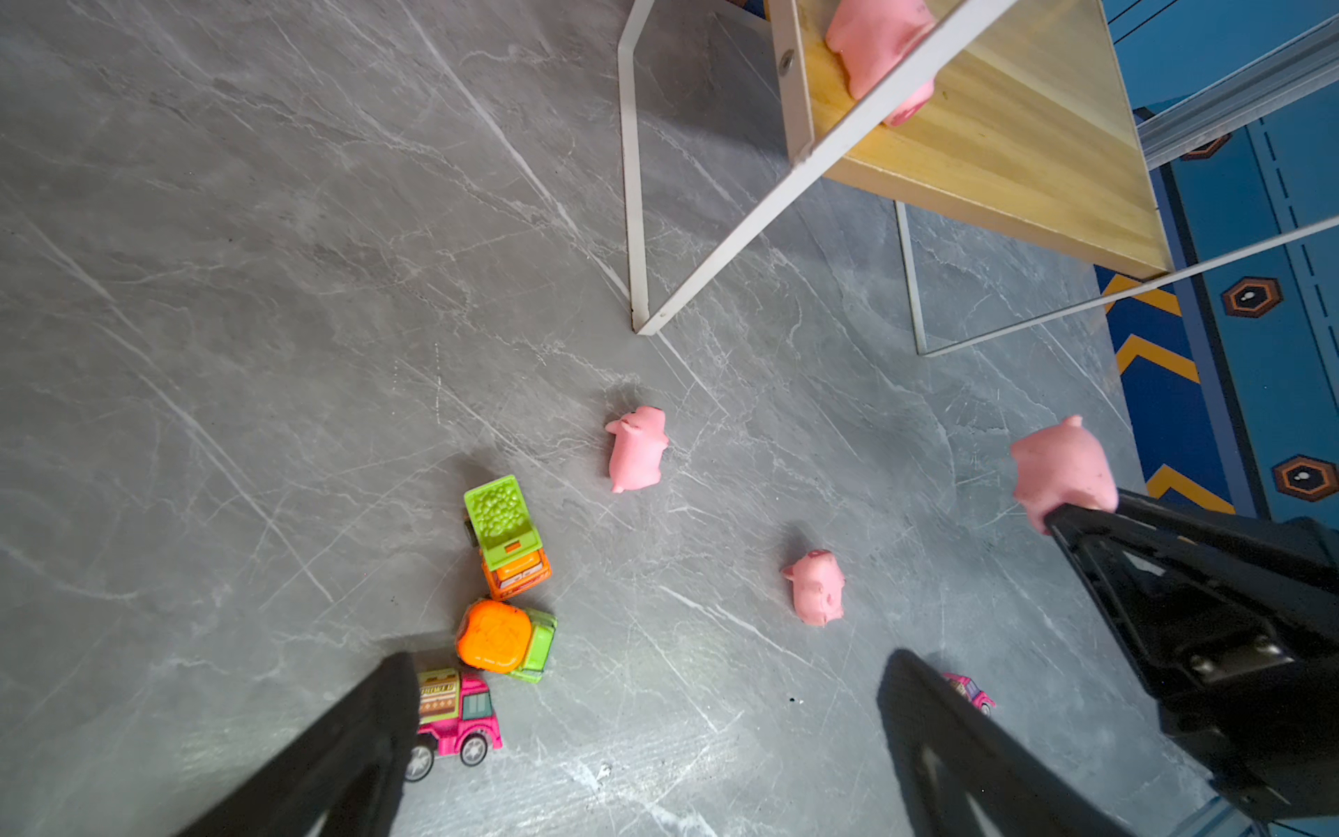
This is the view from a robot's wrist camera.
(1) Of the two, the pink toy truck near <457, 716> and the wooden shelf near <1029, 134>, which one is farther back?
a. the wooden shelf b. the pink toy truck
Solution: a
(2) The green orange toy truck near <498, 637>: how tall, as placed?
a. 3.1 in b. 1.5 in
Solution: b
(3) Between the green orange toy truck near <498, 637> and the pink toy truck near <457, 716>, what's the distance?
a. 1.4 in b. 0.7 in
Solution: a
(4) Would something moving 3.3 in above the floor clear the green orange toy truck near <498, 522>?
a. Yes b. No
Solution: a
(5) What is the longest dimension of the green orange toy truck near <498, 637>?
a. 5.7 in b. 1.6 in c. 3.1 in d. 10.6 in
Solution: b
